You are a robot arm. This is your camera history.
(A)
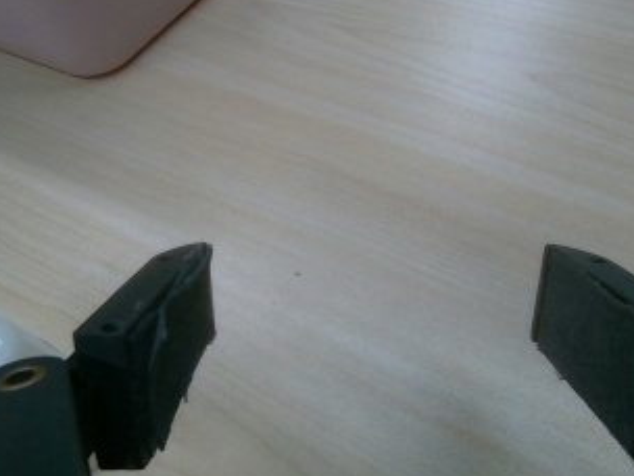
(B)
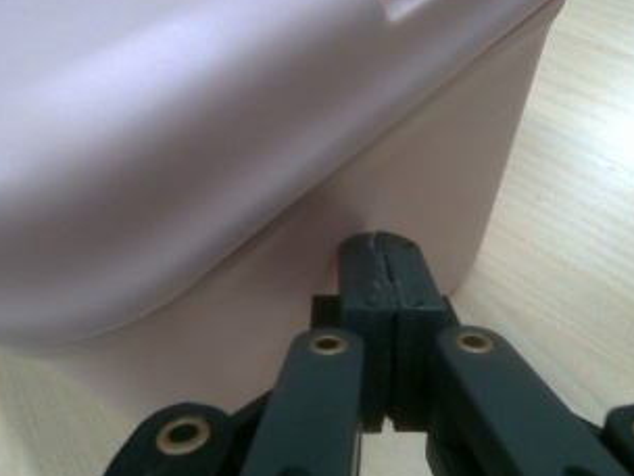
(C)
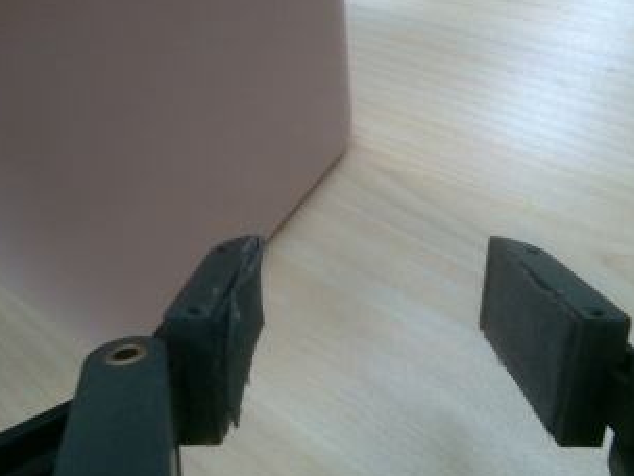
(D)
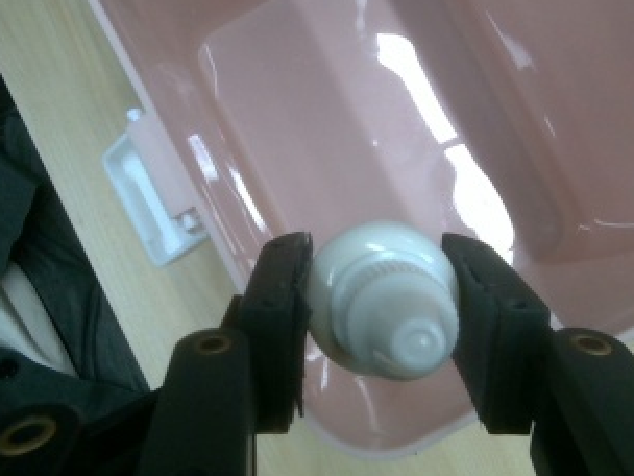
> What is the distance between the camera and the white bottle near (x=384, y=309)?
0.068 m
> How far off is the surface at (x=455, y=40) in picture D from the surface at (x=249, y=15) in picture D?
0.121 m
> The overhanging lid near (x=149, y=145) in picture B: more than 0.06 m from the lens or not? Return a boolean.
True
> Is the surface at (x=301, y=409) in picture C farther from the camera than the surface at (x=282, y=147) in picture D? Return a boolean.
False
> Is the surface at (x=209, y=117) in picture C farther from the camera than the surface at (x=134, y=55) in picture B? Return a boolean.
True
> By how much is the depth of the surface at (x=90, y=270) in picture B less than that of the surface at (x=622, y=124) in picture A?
0.122 m
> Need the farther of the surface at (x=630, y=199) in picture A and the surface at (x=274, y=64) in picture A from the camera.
The surface at (x=274, y=64) in picture A
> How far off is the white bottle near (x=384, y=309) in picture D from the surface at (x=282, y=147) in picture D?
0.208 m
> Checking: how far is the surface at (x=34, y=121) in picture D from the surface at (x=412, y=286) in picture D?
0.286 m
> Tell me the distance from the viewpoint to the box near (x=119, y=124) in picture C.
0.112 m
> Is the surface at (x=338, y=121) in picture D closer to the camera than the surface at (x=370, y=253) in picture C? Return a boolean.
False
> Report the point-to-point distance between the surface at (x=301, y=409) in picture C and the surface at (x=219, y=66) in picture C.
0.107 m
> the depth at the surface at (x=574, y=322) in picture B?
0.190 m
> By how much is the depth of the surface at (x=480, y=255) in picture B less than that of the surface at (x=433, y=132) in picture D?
0.041 m
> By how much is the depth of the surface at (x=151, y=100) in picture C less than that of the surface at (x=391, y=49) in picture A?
0.114 m
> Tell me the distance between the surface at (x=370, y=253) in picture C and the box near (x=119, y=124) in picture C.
0.104 m
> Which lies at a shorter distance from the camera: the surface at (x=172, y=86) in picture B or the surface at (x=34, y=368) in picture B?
The surface at (x=172, y=86) in picture B
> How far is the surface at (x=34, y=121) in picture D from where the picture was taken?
0.275 m
